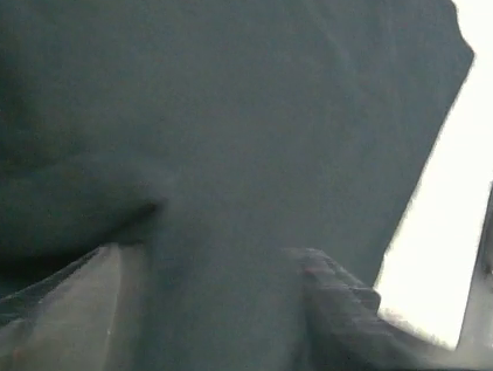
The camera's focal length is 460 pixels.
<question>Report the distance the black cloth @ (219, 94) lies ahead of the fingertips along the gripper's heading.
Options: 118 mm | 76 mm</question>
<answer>118 mm</answer>
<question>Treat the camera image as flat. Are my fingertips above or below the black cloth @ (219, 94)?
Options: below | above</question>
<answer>below</answer>
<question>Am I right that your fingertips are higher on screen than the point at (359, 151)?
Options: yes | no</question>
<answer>no</answer>
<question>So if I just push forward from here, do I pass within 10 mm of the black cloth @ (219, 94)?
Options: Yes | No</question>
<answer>No</answer>
